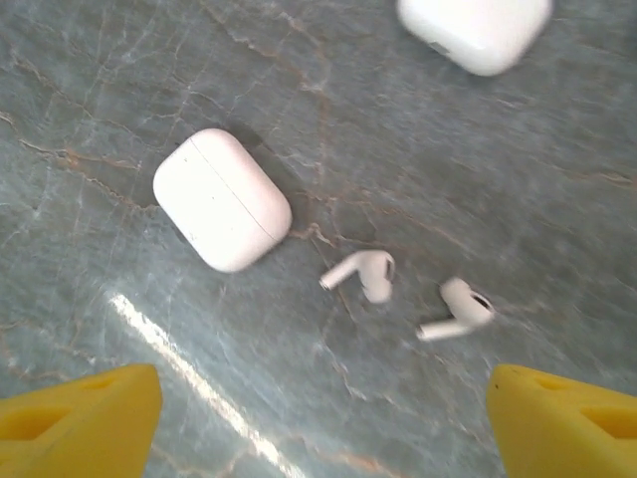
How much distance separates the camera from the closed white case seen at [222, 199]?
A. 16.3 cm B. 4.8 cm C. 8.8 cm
A. 16.3 cm
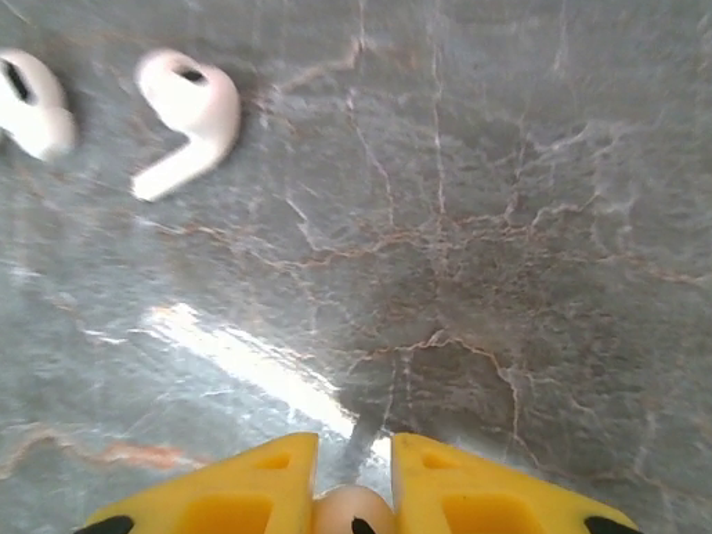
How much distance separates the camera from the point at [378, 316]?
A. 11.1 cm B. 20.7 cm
A. 11.1 cm
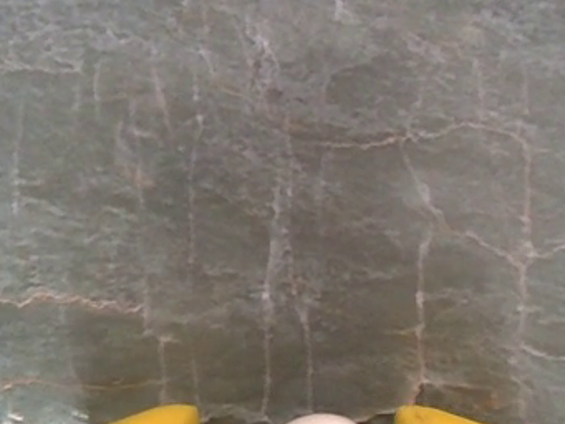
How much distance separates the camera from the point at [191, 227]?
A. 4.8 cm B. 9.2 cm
B. 9.2 cm
